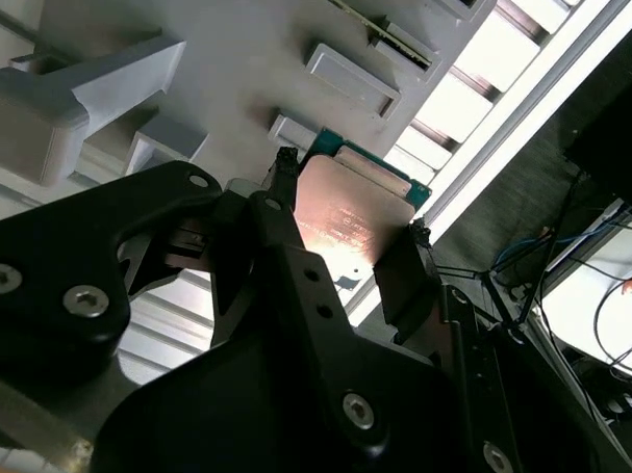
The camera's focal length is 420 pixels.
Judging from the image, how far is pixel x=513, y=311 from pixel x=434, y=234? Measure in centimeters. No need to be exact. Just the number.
92
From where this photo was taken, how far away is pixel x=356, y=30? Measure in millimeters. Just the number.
236
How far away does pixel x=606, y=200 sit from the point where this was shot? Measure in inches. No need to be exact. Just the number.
48
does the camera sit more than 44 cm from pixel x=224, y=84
No.
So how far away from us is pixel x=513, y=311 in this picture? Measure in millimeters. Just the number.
1101
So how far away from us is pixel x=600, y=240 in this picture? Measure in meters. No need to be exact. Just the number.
1.17
